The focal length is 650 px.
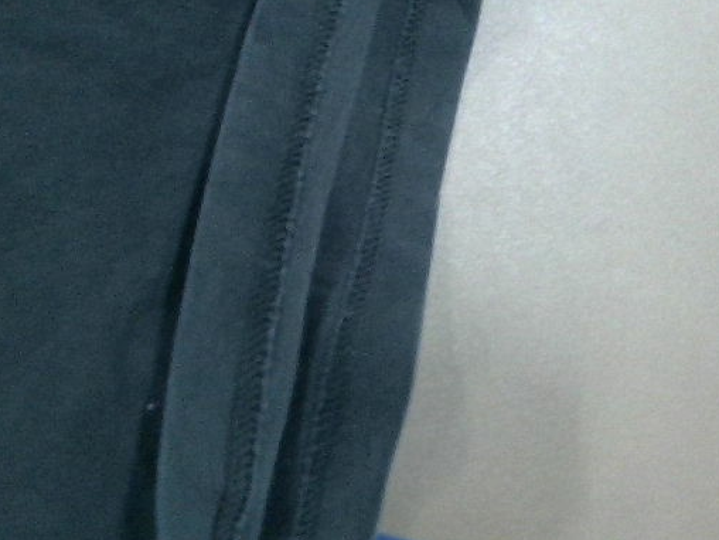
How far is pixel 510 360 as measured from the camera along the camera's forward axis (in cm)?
18.2

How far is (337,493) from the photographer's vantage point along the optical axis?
15.8cm

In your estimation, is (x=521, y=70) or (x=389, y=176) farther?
(x=521, y=70)

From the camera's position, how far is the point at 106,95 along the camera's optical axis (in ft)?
0.553

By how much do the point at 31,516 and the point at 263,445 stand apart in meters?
0.053

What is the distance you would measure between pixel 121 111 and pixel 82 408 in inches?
2.95

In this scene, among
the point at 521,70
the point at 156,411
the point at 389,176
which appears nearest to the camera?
the point at 156,411

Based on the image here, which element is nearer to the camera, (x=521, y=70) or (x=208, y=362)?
(x=208, y=362)

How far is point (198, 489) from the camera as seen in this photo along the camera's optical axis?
0.152 m

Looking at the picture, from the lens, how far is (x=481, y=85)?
7.73 inches

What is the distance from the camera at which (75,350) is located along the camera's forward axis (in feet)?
0.497

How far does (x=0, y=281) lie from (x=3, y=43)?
0.064 metres

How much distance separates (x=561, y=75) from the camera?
0.201 m

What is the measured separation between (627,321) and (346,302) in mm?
85

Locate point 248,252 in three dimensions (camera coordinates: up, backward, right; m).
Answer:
(0.004, -0.161, -0.027)

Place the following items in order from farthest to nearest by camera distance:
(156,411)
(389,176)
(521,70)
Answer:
(521,70), (389,176), (156,411)

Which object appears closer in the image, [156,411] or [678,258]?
[156,411]

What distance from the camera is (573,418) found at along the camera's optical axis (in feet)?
0.598

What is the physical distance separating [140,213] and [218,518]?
0.075m

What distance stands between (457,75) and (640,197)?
0.219 ft

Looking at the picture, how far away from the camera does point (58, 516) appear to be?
147 millimetres

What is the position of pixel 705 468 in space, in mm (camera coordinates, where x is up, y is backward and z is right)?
(-56, -186, 97)

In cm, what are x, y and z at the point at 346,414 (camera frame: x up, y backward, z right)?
(-3.5, -16.1, -0.3)
